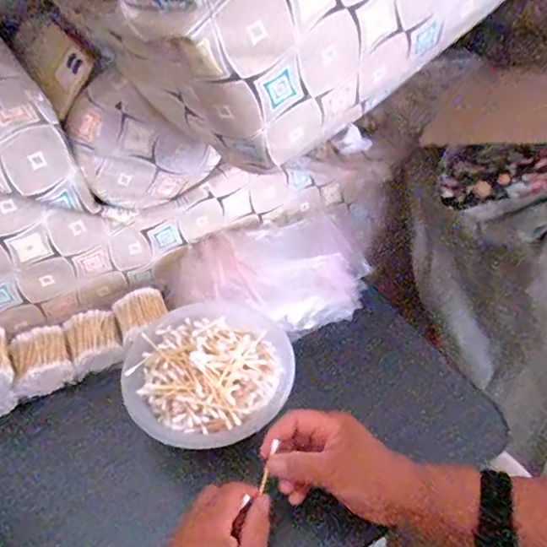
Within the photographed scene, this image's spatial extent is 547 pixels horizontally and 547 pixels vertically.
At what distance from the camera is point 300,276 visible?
25.03 inches

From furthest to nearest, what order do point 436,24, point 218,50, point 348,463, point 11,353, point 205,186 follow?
point 205,186 > point 11,353 > point 436,24 > point 348,463 > point 218,50

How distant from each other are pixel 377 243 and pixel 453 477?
46.2 centimetres

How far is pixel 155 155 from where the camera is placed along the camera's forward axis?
55.4 centimetres

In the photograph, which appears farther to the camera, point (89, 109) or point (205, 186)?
point (205, 186)

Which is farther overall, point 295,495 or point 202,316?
point 202,316

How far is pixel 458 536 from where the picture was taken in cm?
38.6

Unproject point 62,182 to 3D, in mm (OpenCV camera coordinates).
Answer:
(-211, -91, 496)

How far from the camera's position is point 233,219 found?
2.222 feet

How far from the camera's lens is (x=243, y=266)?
2.028 ft

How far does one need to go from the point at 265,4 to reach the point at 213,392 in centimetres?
33.2

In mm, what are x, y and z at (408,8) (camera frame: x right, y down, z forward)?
(118, -233, 437)

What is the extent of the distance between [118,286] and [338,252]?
28.4 cm

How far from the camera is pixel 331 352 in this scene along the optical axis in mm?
602

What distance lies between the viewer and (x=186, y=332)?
0.525m

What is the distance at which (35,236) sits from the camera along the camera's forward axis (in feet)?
1.734

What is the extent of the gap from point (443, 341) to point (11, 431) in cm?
61.7

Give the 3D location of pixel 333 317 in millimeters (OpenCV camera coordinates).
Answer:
(74, 55, 616)

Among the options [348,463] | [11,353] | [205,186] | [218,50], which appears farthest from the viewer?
[205,186]

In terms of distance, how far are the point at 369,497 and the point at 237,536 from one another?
111mm

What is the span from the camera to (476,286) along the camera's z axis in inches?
28.24

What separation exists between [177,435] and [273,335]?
0.477 feet

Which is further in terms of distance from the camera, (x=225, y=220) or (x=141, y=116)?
(x=225, y=220)
